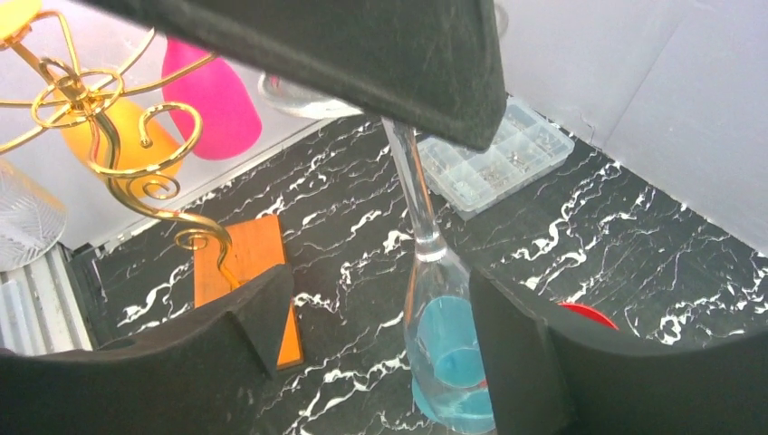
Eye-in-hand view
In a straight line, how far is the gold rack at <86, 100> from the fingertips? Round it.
24 centimeters
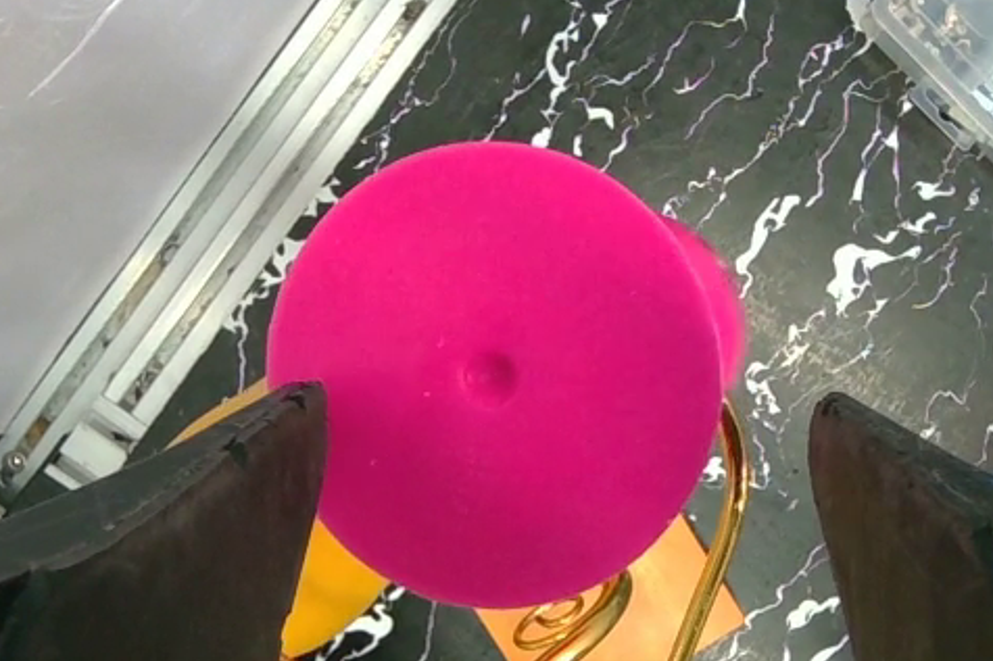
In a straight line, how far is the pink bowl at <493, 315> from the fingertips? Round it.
2 centimeters
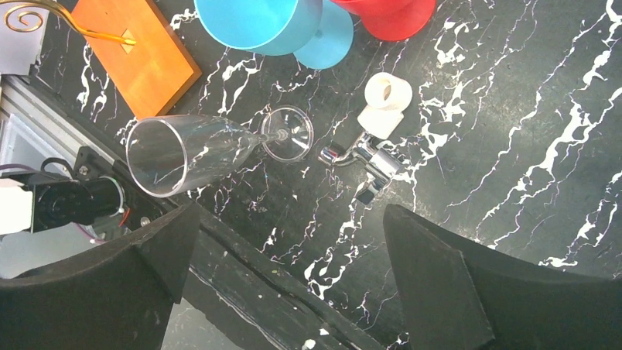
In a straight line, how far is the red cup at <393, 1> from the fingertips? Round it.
15 centimeters
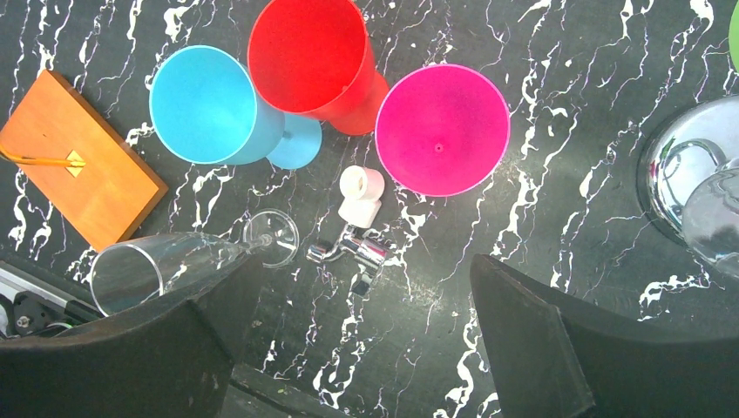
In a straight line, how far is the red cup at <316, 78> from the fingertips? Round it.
22 centimeters
